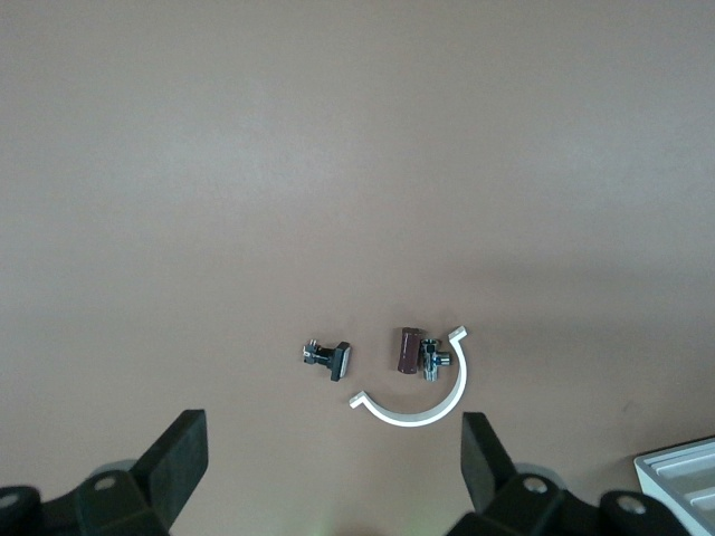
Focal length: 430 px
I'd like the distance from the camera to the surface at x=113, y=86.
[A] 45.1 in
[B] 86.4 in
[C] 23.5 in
[C]
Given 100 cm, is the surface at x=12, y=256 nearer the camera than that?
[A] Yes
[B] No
[A]
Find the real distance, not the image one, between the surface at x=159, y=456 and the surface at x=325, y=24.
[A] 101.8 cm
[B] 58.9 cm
[B]
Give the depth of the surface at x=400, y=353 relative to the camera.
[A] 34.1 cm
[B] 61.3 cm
[B]
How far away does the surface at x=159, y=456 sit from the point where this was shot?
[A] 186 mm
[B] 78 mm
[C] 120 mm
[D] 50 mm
[C]
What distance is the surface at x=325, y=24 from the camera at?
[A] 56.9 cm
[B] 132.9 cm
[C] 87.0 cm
[A]
